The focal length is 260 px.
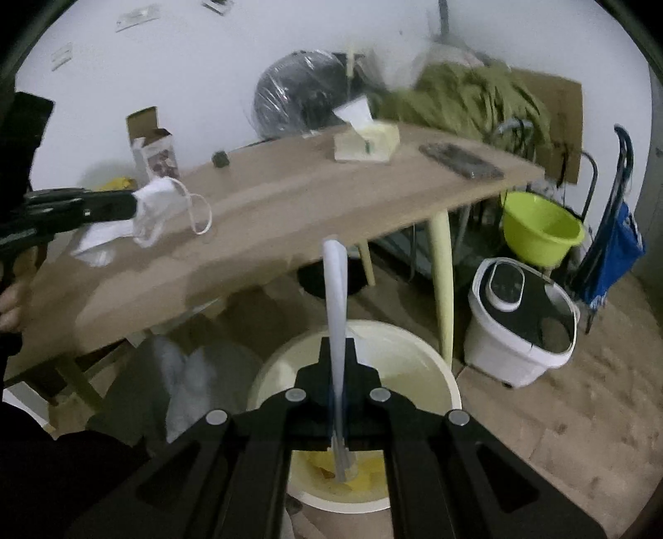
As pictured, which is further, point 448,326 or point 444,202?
point 448,326

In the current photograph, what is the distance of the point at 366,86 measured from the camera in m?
0.801

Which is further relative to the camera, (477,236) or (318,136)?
(477,236)

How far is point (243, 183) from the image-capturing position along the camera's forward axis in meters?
0.393

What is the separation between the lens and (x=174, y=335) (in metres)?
1.071

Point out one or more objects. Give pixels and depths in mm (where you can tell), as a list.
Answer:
- cream bin (435, 373): 269 mm
- white card (335, 282)

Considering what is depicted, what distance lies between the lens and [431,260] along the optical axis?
0.485 m

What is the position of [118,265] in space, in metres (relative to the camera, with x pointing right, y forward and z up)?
(-0.301, 0.256, 0.015)

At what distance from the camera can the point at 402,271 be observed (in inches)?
49.60

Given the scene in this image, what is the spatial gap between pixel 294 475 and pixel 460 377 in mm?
791

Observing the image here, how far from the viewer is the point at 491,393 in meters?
0.726

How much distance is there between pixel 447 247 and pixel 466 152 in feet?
0.606

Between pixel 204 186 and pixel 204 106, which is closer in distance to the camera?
pixel 204 186

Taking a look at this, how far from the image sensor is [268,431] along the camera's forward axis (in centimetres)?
6.2

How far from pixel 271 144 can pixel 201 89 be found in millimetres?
435

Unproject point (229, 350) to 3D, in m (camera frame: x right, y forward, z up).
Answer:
(-0.163, 0.358, -0.114)

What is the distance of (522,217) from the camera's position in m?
0.891

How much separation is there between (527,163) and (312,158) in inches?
17.13
